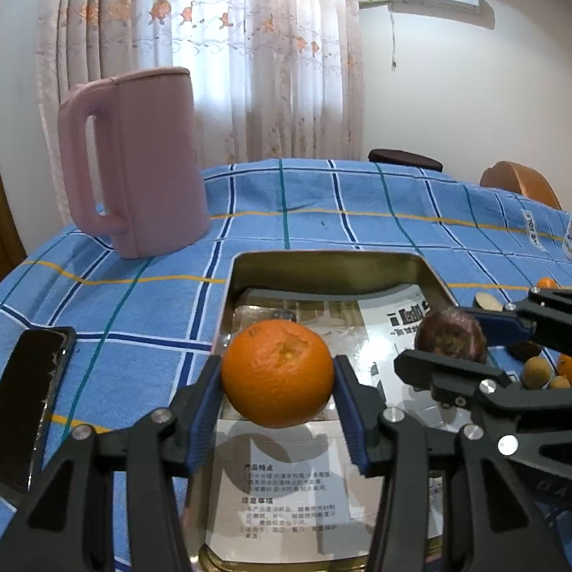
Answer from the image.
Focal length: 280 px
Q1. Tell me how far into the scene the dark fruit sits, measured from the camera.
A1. Around 4.4 inches.

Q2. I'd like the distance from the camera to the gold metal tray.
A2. Around 8.2 inches.

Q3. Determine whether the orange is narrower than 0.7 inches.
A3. No.

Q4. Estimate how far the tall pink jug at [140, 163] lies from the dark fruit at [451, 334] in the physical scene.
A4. Around 11.9 inches.

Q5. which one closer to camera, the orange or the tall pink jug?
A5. The orange.

